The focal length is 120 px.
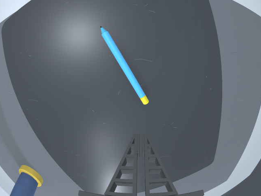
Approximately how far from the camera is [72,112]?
0.205 meters

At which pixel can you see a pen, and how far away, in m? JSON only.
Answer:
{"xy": [124, 65], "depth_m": 0.177}

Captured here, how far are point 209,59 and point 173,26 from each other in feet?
0.318

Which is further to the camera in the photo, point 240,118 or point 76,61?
point 240,118

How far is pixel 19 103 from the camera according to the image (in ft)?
0.612

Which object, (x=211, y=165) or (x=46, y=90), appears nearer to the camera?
(x=46, y=90)

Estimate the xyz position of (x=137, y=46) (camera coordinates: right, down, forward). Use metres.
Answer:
(0.010, -0.079, 0.179)

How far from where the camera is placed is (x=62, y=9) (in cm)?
14.5

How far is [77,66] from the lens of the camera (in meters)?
0.180

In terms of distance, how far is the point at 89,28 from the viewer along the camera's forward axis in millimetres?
163

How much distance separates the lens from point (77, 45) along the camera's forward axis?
0.170 meters

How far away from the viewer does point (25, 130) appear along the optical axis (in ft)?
0.688

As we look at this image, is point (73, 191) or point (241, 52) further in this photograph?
point (73, 191)

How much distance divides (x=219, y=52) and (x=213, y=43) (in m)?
0.025

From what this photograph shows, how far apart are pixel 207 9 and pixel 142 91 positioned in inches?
8.14

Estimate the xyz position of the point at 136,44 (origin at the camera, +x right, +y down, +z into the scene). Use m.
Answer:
(0.007, -0.082, 0.178)

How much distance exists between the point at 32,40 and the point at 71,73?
0.336 ft

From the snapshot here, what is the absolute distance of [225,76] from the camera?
0.697 ft
